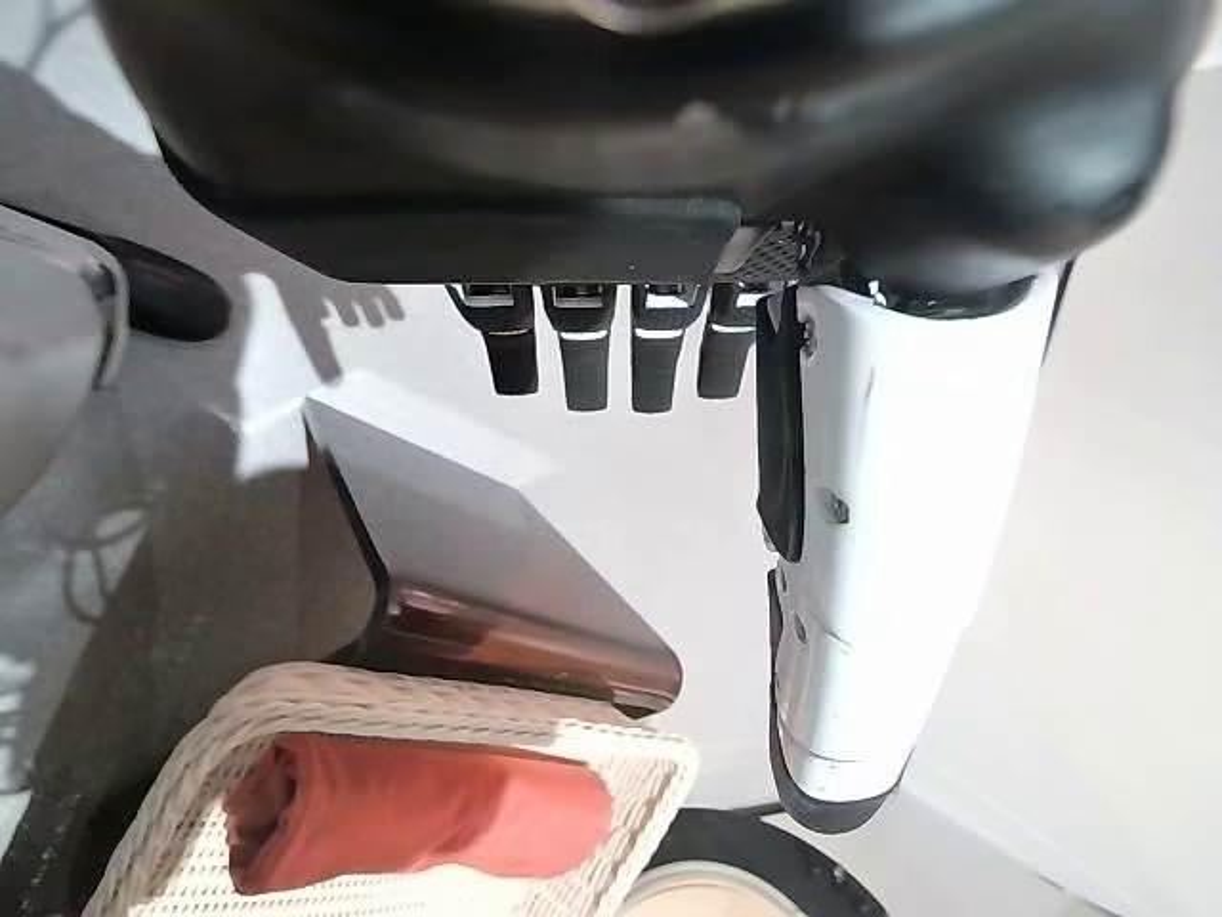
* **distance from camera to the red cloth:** 29 cm
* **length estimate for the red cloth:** 22 cm
